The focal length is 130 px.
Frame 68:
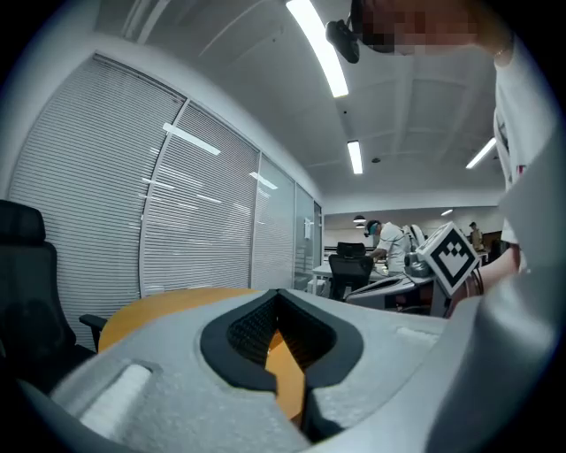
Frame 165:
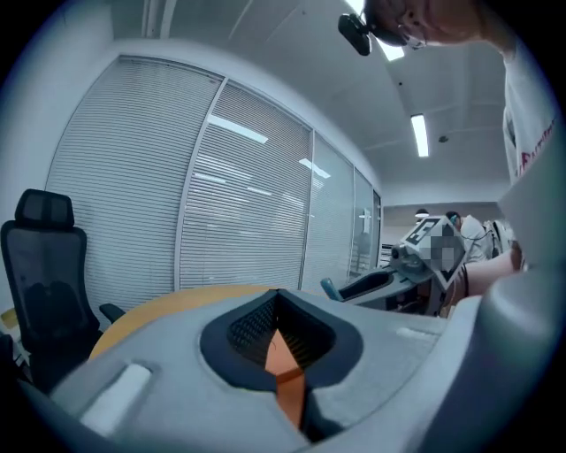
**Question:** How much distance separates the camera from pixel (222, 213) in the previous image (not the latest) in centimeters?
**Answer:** About 120 centimeters.

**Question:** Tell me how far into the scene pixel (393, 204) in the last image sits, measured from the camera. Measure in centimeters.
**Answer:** Roughly 292 centimeters from the viewpoint.

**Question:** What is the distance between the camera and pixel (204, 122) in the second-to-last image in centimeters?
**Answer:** About 98 centimeters.

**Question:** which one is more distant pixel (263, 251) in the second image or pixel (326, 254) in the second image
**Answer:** Farther: pixel (326, 254) in the second image

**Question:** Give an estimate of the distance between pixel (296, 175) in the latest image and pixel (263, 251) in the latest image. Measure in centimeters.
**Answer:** About 76 centimeters apart.

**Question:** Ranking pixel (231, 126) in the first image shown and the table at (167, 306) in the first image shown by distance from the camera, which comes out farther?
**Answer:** Pixel (231, 126) in the first image shown, I'd say.

